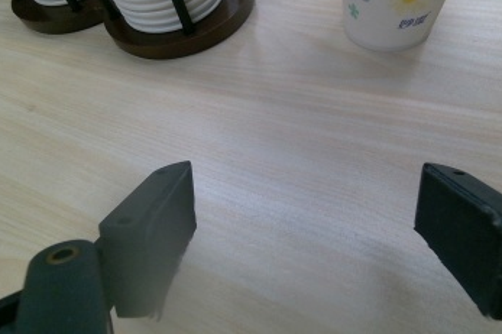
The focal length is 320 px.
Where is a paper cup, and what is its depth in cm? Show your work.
Location: (391, 13)
Opposite edges: (345, 18), (434, 18)
Size in the image = 434 - 345 = 89 px
True size ≈ 4.7 cm
Distance = focal length * true size / size in the image = 320 * 4.7 / 89 = 16.9 cm
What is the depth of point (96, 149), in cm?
17.4
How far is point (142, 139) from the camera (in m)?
0.17
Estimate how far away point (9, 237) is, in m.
0.15
